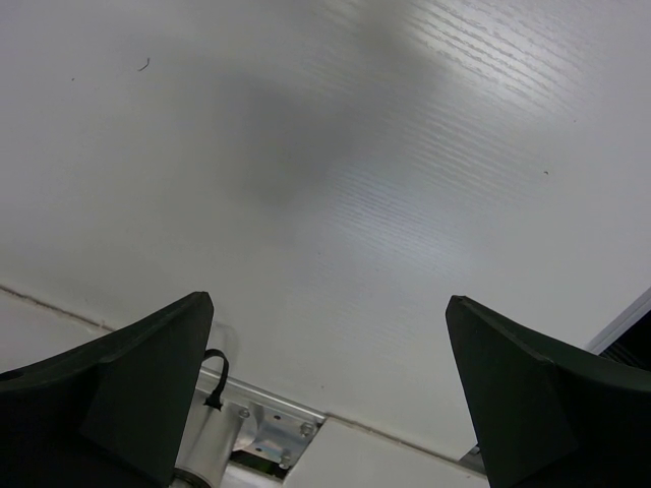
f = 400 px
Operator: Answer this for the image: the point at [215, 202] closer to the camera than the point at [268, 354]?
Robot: Yes.
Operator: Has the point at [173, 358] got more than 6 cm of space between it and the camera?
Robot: Yes.
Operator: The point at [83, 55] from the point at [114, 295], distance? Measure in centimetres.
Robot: 18.7
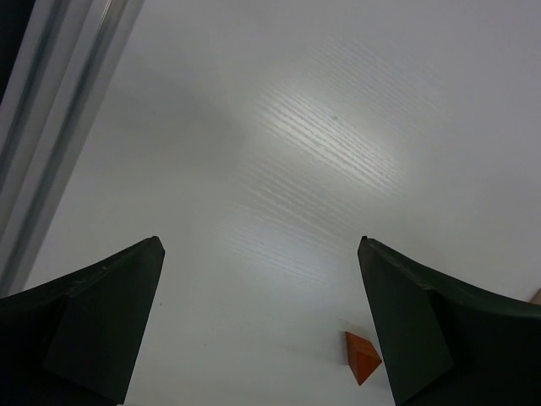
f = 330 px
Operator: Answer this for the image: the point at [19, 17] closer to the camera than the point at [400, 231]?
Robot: Yes.
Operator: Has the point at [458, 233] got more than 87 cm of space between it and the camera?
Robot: No.
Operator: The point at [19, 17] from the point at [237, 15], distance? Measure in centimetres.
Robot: 14.0
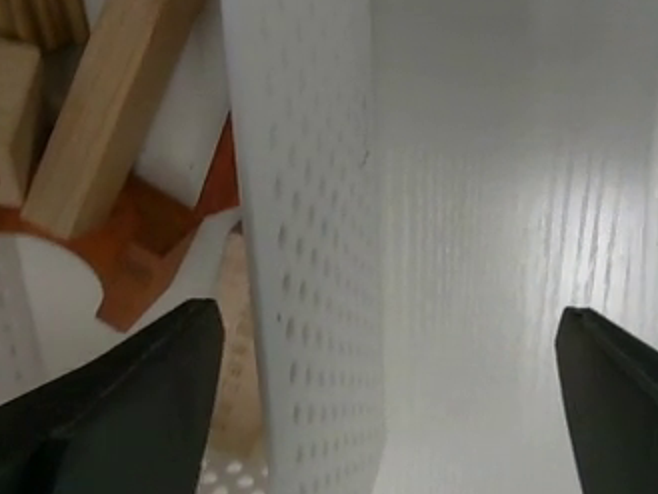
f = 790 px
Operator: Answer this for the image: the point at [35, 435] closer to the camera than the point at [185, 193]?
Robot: Yes.
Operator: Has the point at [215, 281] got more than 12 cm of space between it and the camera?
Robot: Yes.
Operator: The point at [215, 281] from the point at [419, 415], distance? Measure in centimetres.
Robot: 7.6
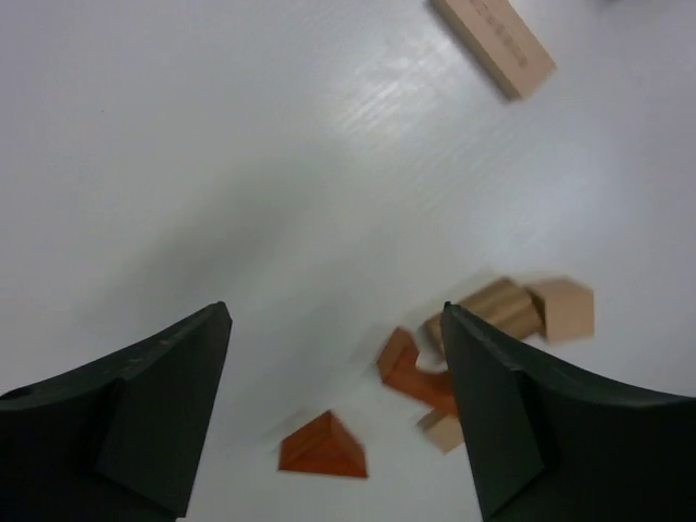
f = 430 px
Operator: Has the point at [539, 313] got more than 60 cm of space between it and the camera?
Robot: No.
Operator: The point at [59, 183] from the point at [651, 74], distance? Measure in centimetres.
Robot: 34.8
